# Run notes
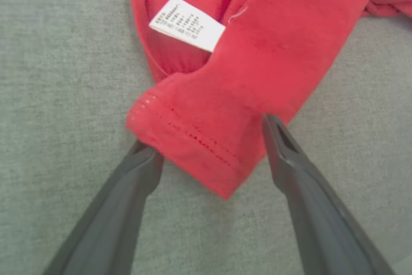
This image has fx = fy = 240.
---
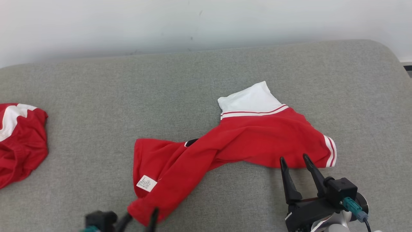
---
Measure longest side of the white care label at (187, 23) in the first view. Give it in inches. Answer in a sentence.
The length of the white care label at (187, 23) in the first view is about 1.4 inches.
